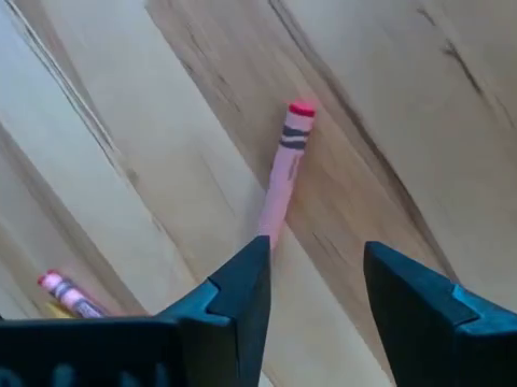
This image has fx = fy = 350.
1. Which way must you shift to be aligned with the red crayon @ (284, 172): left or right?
I'm going with left.
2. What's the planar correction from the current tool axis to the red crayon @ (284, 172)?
Shift 1.4 centimeters left and 2.0 centimeters up.
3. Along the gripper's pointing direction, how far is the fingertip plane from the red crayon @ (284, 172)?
2.0 centimeters in the pointing direction.
